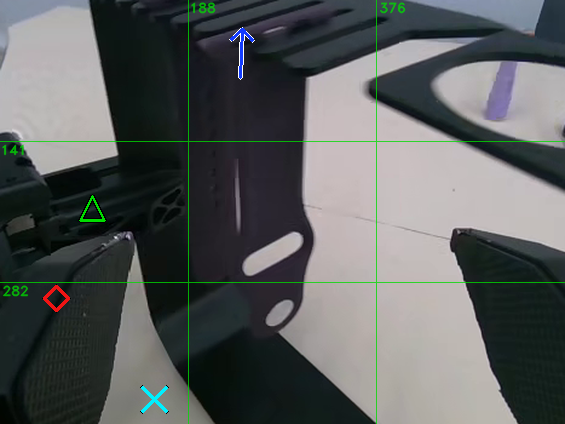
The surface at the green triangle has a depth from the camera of 0.152 metres.
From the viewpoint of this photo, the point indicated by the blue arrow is 0.108 metres away.
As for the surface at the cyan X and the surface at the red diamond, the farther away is the surface at the cyan X.
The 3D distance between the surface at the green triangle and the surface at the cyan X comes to 0.108 metres.
